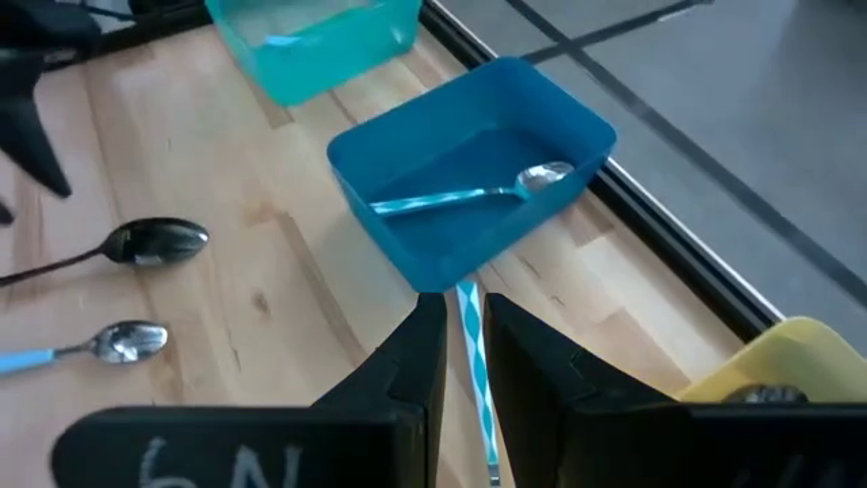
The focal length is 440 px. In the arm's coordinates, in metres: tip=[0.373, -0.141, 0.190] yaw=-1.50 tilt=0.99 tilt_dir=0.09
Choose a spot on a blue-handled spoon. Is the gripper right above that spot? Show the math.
Blue-handled spoon: pixel (474, 355)
Going straight down, the gripper lands at: (457, 459)
Error right in the image ~ 0.012 m
Error up in the image ~ 0.058 m
Image right, in the arm's axes = (cos(yaw), sin(yaw)) = (cos(-1.50), sin(-1.50)) = (0.071, -0.997)
Image up, in the arm's axes = (-sin(yaw), cos(yaw)) = (0.997, 0.071)
Move = error right * image right + error up * image up = 0.012 * (0.071, -0.997) + 0.058 * (0.997, 0.071) = (0.059, -0.008) m
Goal = tip + move = (0.373, -0.141) + (0.059, -0.008) = (0.432, -0.149) m
Distance to move = sqrt(0.059**2 + (-0.008)**2) = 0.060 m
Lined up (within 0.02 m)? 0.060 >= 0.02, so no
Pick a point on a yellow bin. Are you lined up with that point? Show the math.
Yellow bin: pixel (799, 358)
Going straight down, the gripper lands at: (457, 459)
Error right in the image ~ 0.193 m
Error up in the image ~ 0.042 m
Image right, in the arm's axes = (cos(yaw), sin(yaw)) = (cos(-1.50), sin(-1.50)) = (0.071, -0.997)
Image up, in the arm's axes = (-sin(yaw), cos(yaw)) = (0.997, 0.071)
Move = error right * image right + error up * image up = 0.193 * (0.071, -0.997) + 0.042 * (0.997, 0.071) = (0.056, -0.189) m
Goal = tip + move = (0.373, -0.141) + (0.056, -0.189) = (0.429, -0.330) m
Distance to move = sqrt(0.056**2 + (-0.189)**2) = 0.197 m
Lined up (within 0.02 m)? 0.197 >= 0.02, so no
